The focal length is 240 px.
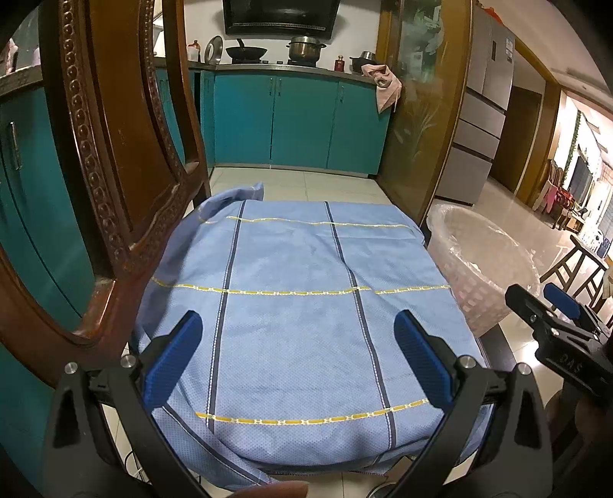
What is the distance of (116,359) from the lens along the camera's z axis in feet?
0.43

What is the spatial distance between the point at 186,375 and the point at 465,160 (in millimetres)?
2131

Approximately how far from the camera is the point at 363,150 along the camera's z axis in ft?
5.36

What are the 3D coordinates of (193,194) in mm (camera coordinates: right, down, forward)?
(-163, -83, 339)

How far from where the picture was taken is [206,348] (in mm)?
218

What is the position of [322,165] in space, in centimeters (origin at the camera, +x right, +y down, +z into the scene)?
(18.6, -61.9, 171.0)

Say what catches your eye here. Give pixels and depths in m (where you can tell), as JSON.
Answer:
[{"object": "lined basket", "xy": [483, 268]}, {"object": "blue checked cloth", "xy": [299, 307], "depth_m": 0.274}]

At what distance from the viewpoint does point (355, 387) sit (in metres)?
0.20

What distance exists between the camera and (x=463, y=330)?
24.2cm

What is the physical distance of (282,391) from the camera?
0.19 meters

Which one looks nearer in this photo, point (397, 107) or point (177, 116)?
point (177, 116)

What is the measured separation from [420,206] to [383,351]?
1177 mm

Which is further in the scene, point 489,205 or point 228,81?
point 489,205

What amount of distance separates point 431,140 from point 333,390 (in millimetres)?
1299

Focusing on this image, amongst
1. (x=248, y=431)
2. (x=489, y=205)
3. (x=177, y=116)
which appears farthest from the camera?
(x=489, y=205)

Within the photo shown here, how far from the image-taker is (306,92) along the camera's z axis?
1.35 m

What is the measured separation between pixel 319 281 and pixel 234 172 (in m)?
1.52

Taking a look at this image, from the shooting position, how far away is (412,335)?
0.289ft
